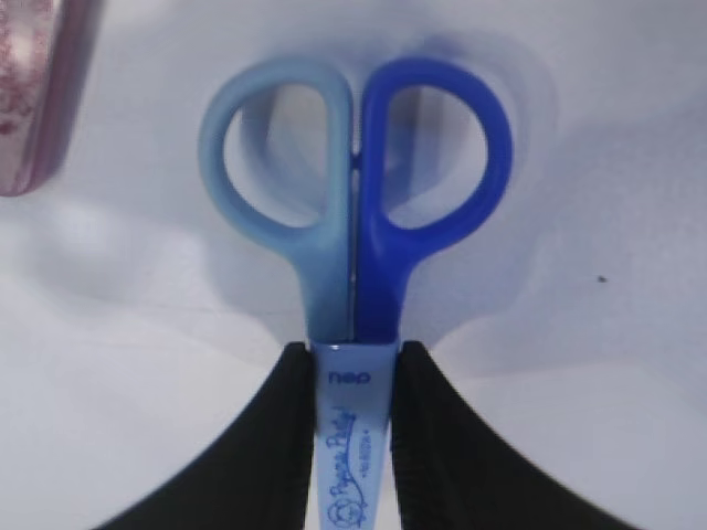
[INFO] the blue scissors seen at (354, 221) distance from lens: 9.9 cm
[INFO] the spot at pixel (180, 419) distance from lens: 13.0 cm
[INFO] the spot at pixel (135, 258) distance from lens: 10.8 cm
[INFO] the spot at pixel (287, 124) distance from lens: 9.3 cm
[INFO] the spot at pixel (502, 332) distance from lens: 11.6 cm
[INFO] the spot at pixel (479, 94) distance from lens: 8.8 cm
